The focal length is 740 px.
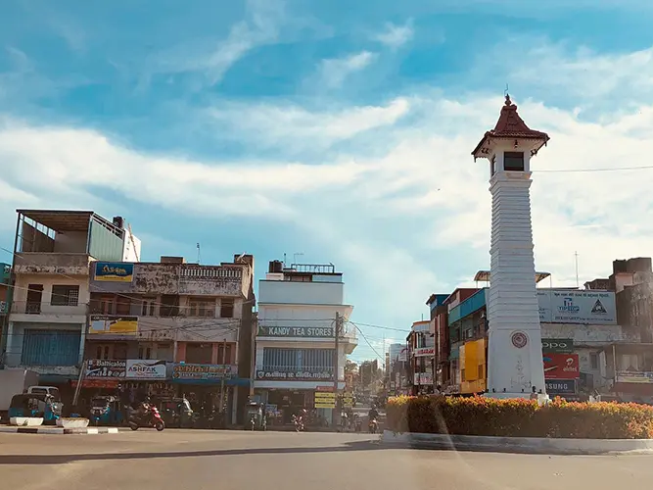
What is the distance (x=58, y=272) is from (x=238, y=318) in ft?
40.7

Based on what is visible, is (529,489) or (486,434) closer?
(529,489)

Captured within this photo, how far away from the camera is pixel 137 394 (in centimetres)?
4760

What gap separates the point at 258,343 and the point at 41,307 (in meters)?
14.7

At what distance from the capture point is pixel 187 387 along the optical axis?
49.4m

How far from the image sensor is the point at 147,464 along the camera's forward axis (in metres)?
14.7

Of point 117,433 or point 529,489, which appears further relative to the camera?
point 117,433

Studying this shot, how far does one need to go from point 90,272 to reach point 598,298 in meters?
34.1

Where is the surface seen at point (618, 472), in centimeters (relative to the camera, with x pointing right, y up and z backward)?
(593, -463, -1505)

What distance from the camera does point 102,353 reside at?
164ft

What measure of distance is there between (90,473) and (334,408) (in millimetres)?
37259

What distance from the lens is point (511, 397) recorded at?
25777 millimetres

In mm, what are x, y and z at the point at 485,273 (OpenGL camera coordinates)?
(12784, -2331, -59648)

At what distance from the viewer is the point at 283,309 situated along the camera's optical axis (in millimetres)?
53314

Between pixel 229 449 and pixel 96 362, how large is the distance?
30665 millimetres

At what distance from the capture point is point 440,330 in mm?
66431

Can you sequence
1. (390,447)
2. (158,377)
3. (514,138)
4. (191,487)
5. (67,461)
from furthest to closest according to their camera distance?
(158,377)
(514,138)
(390,447)
(67,461)
(191,487)

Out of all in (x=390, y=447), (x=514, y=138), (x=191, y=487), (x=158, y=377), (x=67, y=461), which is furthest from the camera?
(x=158, y=377)

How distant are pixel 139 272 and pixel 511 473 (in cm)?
3915

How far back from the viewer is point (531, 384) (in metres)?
26.1

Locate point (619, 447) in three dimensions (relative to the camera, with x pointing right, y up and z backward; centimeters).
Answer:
(835, -577, -2110)

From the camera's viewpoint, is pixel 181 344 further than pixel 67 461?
Yes

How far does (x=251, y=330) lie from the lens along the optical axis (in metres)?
53.8
